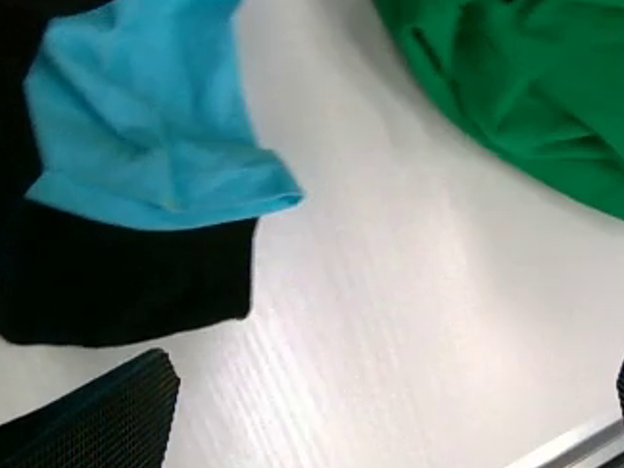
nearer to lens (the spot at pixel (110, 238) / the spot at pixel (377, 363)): the spot at pixel (110, 238)
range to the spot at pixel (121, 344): 10.8 inches
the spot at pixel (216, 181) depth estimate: 10.8 inches
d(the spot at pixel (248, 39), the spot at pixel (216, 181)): 2.5 inches
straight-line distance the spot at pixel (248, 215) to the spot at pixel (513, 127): 4.4 inches
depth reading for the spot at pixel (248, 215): 11.1 inches
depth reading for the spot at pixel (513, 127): 11.9 inches
